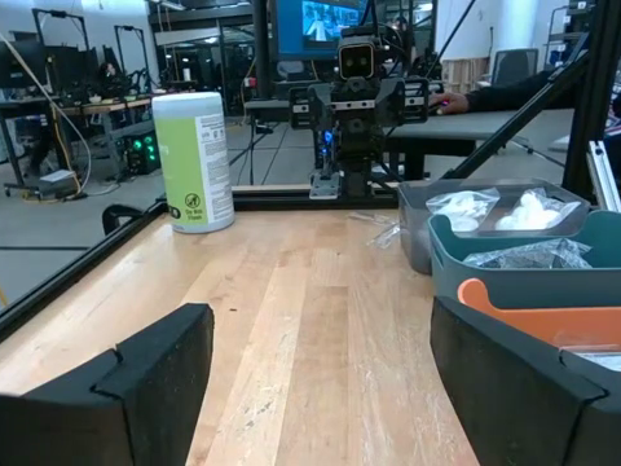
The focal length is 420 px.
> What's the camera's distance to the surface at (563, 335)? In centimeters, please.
33.8 centimeters.
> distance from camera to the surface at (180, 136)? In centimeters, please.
60.7 centimeters.
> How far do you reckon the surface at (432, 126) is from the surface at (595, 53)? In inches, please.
21.2 inches.
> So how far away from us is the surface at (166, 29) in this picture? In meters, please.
5.297 meters.
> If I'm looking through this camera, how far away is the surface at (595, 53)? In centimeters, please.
62.8 centimeters.
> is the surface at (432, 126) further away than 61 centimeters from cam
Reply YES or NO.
YES.
